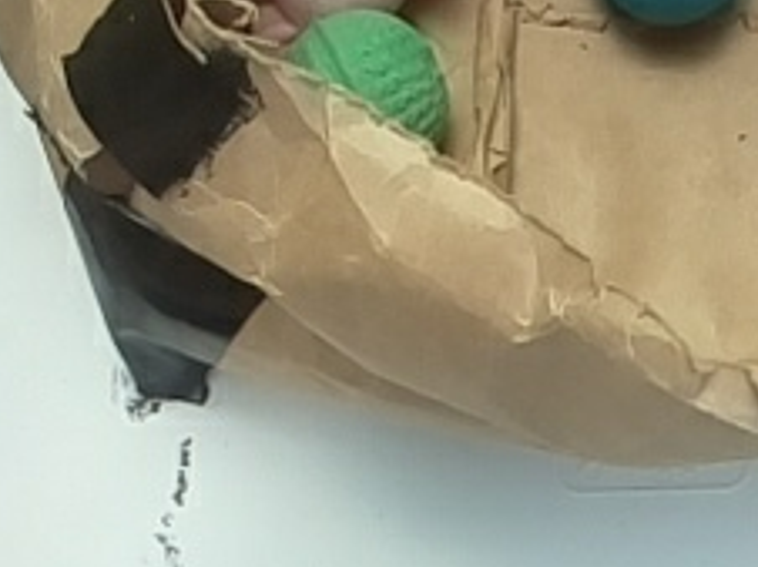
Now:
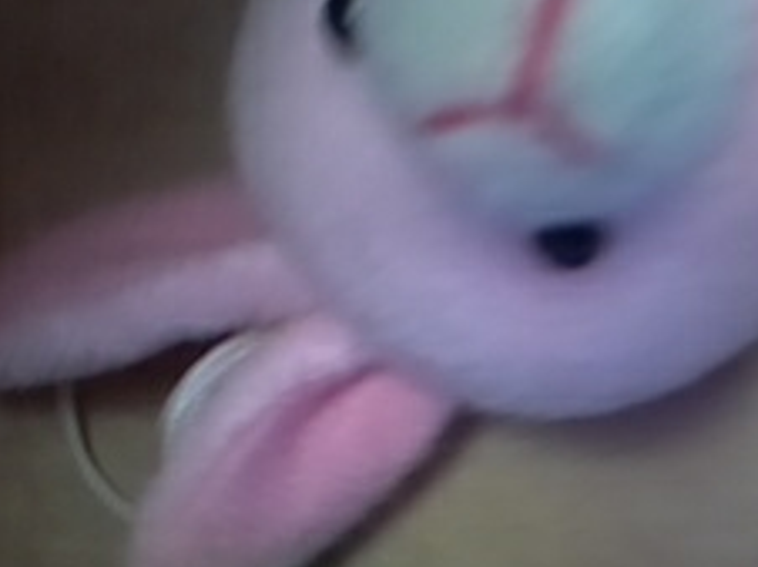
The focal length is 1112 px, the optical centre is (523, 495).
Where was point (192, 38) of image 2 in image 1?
out of view
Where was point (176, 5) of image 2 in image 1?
out of view
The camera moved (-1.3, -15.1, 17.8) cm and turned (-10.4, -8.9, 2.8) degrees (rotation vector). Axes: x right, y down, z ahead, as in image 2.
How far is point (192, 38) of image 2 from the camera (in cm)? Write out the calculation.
Same point in image 1: out of view, so can't triangulate
Depth by eye ≈ 8.9 cm
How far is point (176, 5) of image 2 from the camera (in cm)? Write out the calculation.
Same point in image 1: out of view, so can't triangulate
Depth by eye ≈ 8.9 cm
